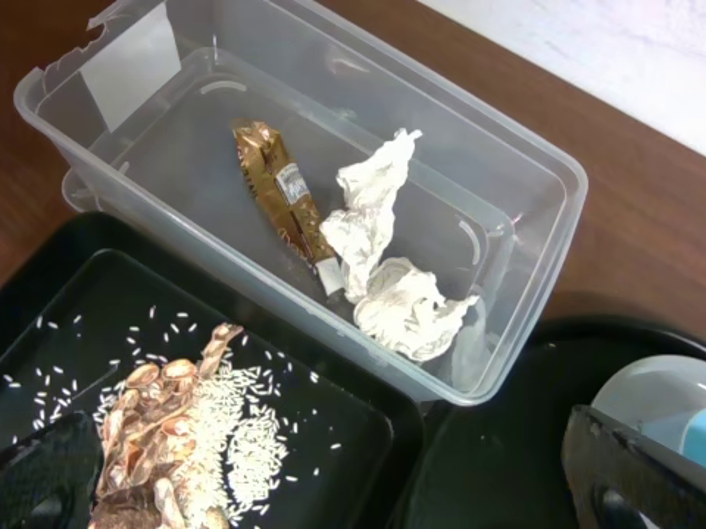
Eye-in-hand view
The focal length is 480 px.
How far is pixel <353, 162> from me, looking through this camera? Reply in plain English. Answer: Estimated at 41.2 centimeters.
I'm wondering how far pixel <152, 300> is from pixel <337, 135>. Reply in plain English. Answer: About 20.8 centimeters, straight-line.
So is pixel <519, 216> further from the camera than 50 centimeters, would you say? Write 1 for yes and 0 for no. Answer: 0
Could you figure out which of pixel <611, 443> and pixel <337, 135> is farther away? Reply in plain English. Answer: Pixel <337, 135> is the farther one.
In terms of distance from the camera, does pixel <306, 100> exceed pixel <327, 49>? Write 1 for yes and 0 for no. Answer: 1
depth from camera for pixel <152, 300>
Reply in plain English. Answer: Around 33.1 centimeters.
